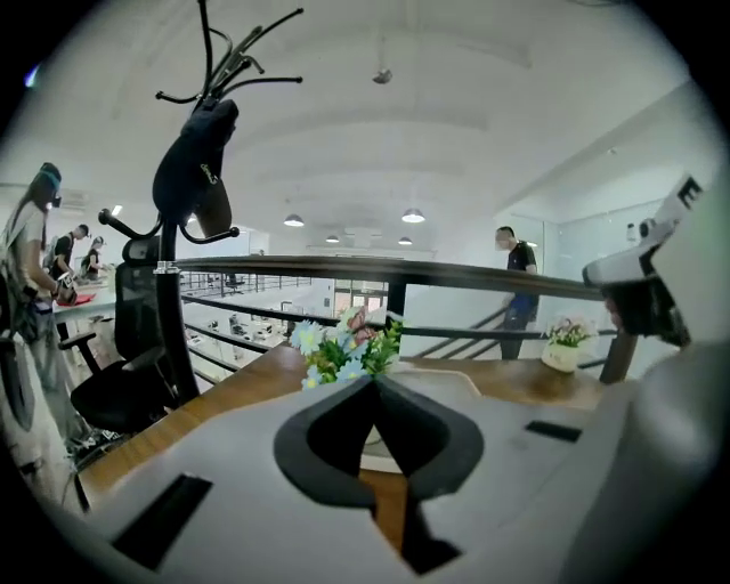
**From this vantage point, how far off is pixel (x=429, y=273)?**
I'd say 0.539 m.

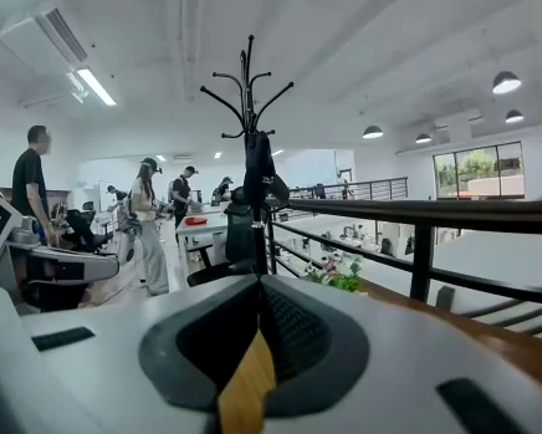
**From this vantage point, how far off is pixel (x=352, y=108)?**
I'd say 4.348 m.

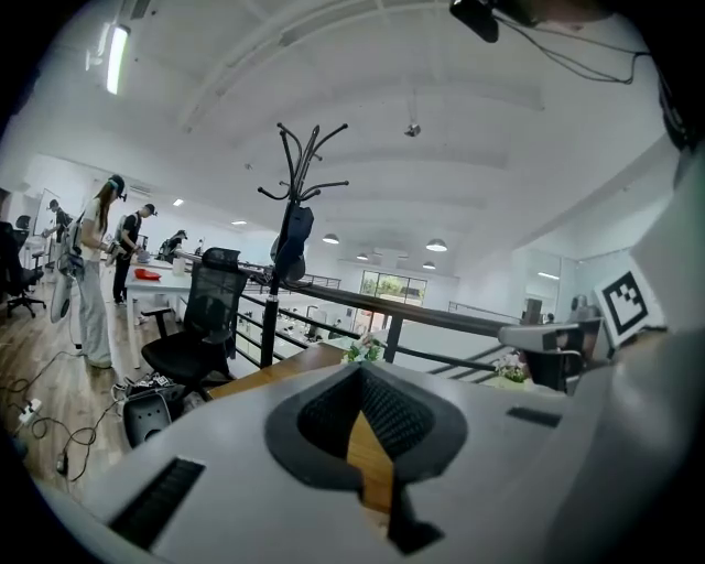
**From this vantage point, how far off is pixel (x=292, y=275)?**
I'd say 0.682 m.

